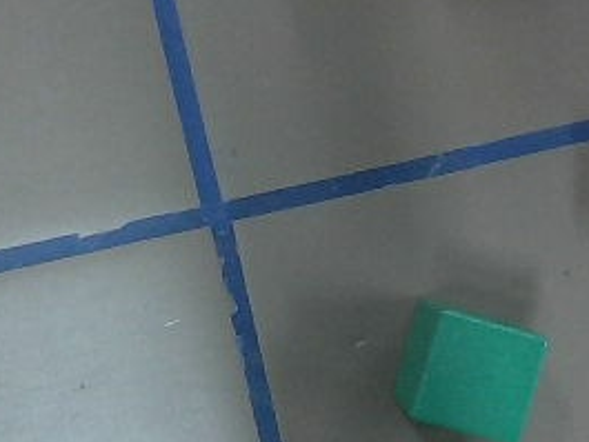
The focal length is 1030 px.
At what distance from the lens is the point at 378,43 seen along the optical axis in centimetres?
47.1

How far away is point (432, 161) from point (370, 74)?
0.160ft

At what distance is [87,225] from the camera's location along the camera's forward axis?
46.4 centimetres

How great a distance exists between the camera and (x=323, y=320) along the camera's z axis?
47.4cm

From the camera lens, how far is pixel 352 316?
0.475 m

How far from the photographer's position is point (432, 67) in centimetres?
47.3

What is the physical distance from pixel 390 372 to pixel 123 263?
0.133m

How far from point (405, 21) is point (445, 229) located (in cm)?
9.7

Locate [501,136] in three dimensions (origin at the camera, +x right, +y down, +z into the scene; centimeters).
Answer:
(9.5, -3.9, 47.7)

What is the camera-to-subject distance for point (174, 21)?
46.3cm

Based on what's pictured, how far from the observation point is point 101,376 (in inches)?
18.39

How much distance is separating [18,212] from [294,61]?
14.1 cm

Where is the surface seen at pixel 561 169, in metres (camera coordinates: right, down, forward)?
(0.124, -0.024, 0.480)

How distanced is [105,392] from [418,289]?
0.497 feet

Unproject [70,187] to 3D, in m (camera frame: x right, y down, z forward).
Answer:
(-0.100, -0.015, 0.462)

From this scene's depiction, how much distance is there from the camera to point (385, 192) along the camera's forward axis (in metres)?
0.474

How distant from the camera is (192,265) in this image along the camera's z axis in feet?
1.535

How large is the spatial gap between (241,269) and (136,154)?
7.0cm
